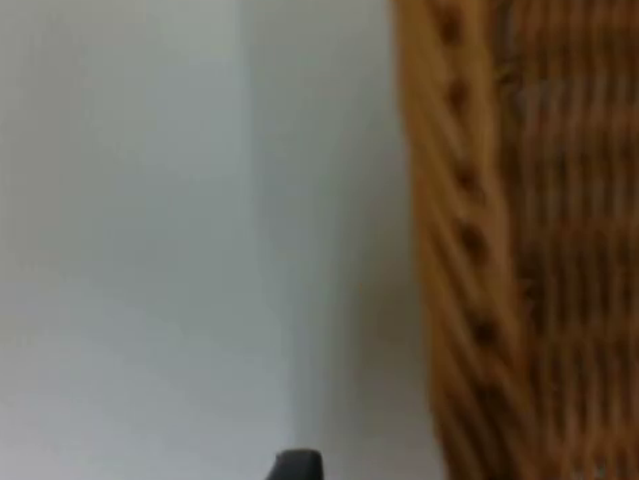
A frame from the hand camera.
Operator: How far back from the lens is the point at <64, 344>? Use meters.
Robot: 0.178 meters.
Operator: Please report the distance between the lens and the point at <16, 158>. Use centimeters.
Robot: Somewhere near 18.2 centimeters.
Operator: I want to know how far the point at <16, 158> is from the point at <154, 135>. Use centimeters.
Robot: I'd say 2.9 centimeters.
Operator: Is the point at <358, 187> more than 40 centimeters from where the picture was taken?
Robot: No
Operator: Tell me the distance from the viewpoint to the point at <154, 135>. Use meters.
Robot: 0.187 meters from the camera.
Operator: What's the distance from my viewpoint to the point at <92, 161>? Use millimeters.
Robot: The point at <92, 161> sits about 184 millimeters away.
